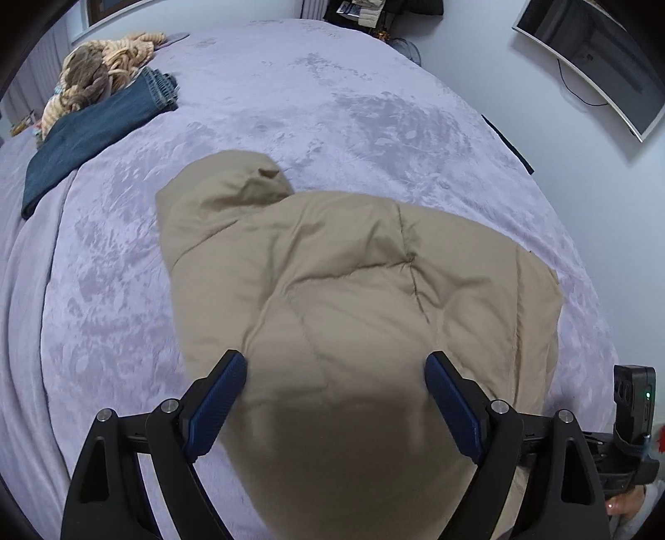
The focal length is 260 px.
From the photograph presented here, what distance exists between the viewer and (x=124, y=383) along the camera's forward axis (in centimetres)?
18.8

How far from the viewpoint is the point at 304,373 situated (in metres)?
0.129

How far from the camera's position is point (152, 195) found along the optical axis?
276 mm

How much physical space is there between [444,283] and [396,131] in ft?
1.123

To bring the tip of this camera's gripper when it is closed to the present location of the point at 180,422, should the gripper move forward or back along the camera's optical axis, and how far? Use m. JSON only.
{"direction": "back", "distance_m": 0.066}

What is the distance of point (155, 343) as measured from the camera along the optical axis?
21.0 centimetres

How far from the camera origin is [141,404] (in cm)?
18.5

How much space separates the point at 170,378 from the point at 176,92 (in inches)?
22.60

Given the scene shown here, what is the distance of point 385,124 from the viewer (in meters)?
0.388

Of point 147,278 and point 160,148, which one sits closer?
point 147,278

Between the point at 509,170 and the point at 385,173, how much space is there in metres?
0.294

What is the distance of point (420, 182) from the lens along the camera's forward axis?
33.3cm

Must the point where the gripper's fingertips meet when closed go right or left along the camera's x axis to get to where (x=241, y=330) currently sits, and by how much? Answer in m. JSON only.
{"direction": "left", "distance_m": 0.054}

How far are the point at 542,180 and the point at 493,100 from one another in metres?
0.515

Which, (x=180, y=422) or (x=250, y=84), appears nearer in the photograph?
(x=180, y=422)

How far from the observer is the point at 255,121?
0.348 meters

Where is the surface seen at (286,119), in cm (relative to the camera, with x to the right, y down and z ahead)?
(-7.9, -26.7, 35.6)

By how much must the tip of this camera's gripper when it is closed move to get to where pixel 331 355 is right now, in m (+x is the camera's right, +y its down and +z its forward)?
(-0.002, 0.004, 0.003)

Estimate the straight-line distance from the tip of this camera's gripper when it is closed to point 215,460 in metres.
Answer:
0.179

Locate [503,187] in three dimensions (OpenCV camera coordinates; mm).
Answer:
(301, -171, 364)

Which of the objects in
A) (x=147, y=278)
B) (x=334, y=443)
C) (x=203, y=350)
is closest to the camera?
(x=334, y=443)

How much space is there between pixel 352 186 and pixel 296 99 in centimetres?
25.6

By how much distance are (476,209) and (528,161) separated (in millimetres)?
1101

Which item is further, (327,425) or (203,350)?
(203,350)

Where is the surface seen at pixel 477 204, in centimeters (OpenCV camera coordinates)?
(21.4, -11.8, 33.1)

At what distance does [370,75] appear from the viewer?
1.616 feet

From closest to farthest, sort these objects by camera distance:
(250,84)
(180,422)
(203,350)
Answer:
1. (180,422)
2. (203,350)
3. (250,84)
